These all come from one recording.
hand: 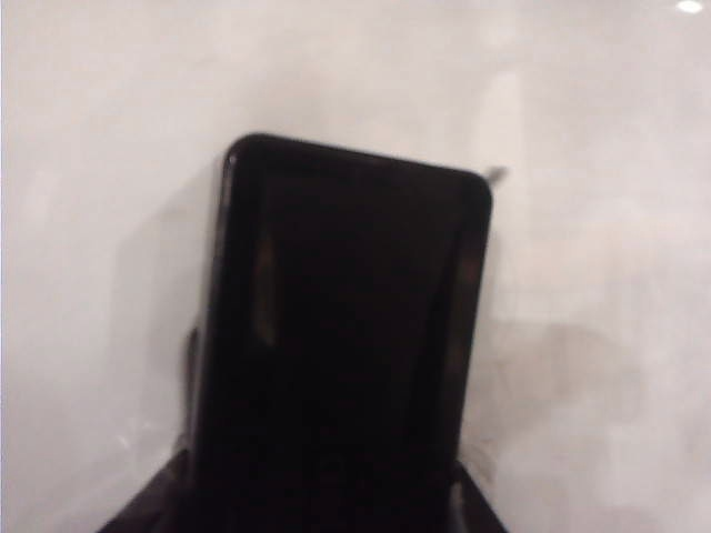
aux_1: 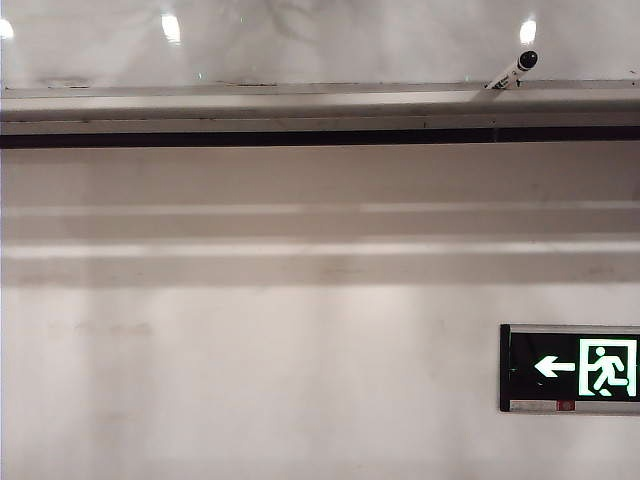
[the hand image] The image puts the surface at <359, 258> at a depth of 8.4 cm.
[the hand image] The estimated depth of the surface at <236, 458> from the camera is 8.6 cm.
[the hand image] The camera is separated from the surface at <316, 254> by 8.3 cm.
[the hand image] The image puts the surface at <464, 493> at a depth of 8.7 cm.
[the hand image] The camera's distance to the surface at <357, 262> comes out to 8.4 cm.
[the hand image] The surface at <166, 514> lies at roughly 8.0 cm from the camera.
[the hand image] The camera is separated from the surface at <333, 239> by 8.3 cm.
